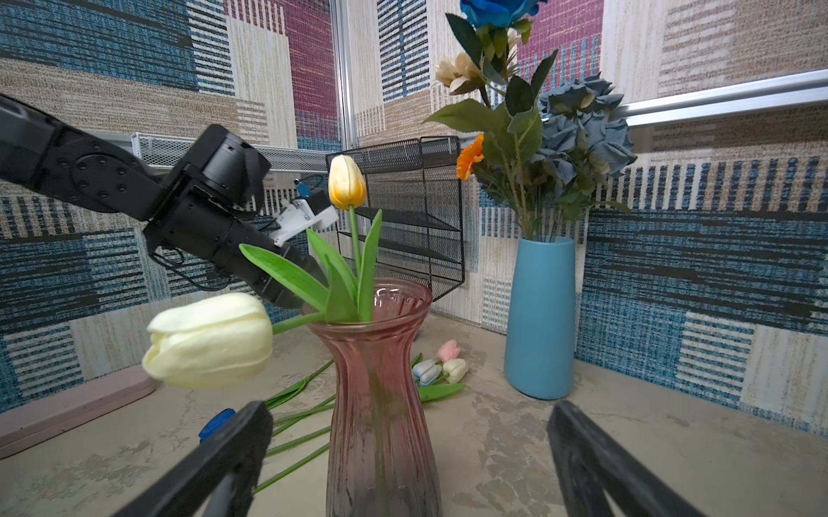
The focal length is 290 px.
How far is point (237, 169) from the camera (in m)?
0.308
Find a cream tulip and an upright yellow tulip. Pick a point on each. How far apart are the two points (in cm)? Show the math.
Cream tulip: at (208, 341), depth: about 10.3 cm
Upright yellow tulip: at (346, 181), depth: about 25.3 cm
Offset in the image plane: about 9.0 cm
Depth offset = 25.3 - 10.3 = 15.0 cm
Distance = sqrt(offset in the image plane^2 + depth offset^2) = sqrt(9.0^2 + 15.0^2) = 17.5 cm
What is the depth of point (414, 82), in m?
0.696
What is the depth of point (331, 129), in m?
0.853
